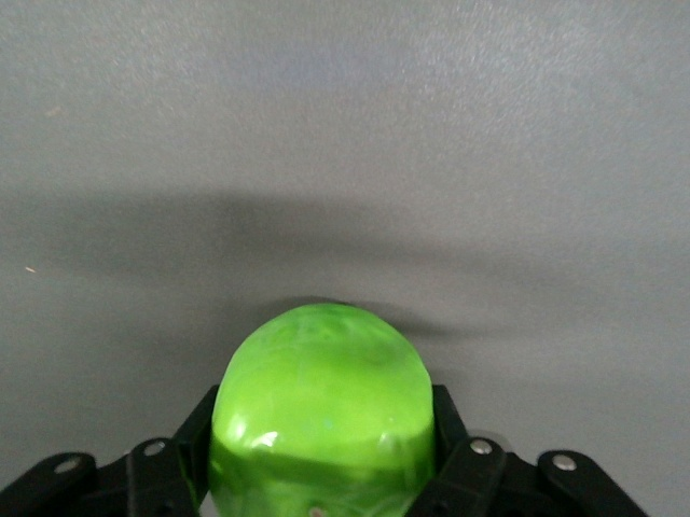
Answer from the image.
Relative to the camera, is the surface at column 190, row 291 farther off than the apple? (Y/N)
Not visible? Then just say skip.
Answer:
Y
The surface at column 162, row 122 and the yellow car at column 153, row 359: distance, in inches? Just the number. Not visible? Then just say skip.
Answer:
skip
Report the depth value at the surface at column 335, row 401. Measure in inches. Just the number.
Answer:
4.2
